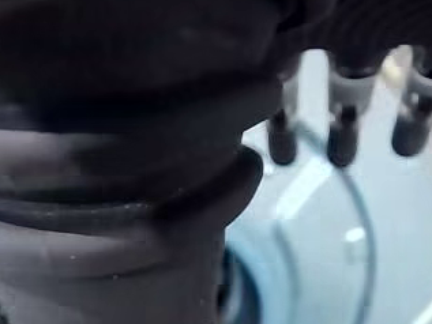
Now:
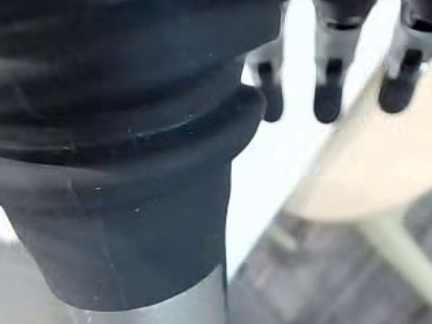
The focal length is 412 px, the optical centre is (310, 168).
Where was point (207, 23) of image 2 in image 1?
on the gripper
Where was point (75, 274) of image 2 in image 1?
on the gripper
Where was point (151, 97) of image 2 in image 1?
on the gripper
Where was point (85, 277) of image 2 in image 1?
on the gripper
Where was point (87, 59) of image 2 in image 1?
on the gripper
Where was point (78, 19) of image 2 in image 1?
on the gripper
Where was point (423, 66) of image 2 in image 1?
moved
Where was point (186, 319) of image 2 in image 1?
on the gripper
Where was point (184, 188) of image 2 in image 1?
on the gripper
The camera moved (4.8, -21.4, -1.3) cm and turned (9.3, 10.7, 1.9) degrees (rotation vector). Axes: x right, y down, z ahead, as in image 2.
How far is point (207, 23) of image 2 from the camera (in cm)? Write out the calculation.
Match in image 1: it moves with the camera, so can't triangulate
Depth by eye ≈ 5.3 cm
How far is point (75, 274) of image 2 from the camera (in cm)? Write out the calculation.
Match in image 1: it moves with the camera, so can't triangulate
Depth by eye ≈ 6.3 cm
